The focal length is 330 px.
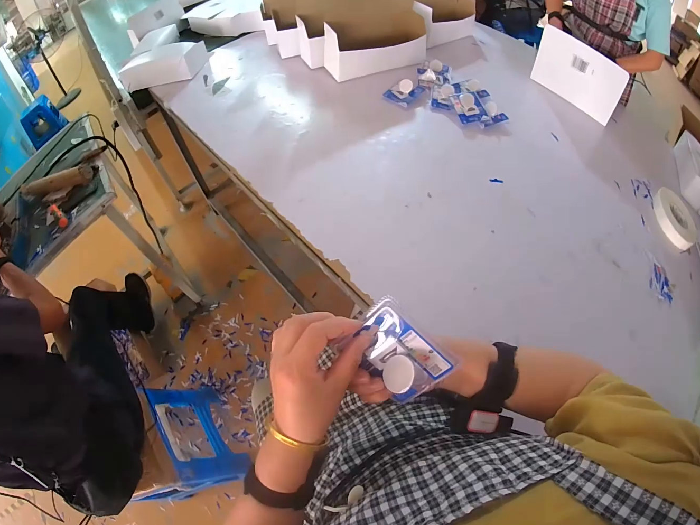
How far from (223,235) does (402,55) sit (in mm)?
1053

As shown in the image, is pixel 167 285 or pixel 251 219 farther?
pixel 251 219

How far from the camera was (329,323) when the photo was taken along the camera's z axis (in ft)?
0.891

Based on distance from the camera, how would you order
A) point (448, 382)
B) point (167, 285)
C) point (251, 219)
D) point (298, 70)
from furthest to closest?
point (251, 219) → point (167, 285) → point (298, 70) → point (448, 382)

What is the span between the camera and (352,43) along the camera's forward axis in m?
0.663

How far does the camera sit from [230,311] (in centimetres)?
123.9

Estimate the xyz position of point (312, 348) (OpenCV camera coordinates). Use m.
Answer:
(-0.030, 0.071, 0.258)

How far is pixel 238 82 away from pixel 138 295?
0.948 m

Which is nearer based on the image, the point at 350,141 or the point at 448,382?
the point at 448,382

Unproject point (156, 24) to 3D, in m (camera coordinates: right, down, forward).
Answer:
(-0.829, -1.038, 0.936)

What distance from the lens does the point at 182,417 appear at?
103.7 centimetres

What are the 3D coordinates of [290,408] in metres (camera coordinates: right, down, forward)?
(-0.049, 0.124, 0.252)

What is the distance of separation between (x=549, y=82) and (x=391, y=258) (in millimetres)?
799

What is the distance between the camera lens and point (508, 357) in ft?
1.023

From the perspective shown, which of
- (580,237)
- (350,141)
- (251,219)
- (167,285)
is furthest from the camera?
(251,219)

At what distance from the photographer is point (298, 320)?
0.275 meters

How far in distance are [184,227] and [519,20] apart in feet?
8.479

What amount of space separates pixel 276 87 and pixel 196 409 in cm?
99.3

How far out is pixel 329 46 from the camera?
27.16 inches

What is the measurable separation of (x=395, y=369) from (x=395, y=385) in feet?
0.047

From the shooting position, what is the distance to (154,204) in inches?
61.35

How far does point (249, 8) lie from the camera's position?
0.941m
